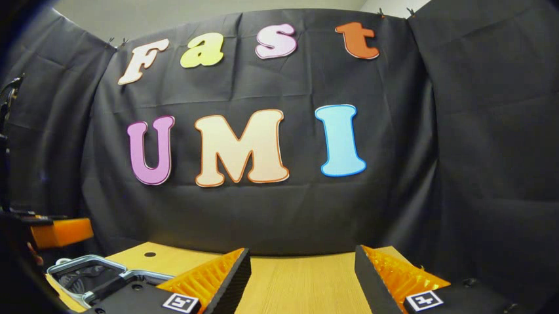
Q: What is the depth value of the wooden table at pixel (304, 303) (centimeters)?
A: 43.4 cm
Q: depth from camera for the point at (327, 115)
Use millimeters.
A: 799 mm
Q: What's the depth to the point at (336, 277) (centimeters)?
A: 55.7 cm
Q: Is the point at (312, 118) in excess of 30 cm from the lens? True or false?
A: true
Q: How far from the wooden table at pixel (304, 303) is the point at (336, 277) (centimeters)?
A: 17.2 cm
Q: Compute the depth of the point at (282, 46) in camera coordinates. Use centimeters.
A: 86.0 cm
